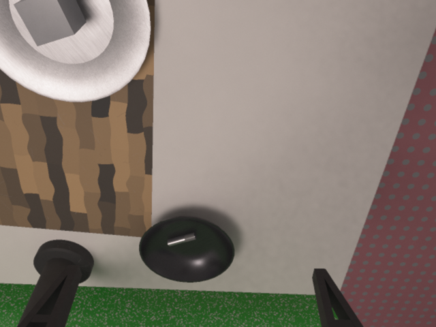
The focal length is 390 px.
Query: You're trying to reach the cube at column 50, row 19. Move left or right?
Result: left
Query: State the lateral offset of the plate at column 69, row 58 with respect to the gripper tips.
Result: 0.160 m left
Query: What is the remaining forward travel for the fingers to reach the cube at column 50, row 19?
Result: 0.283 m
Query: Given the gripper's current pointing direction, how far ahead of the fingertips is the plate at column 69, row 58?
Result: 0.322 m
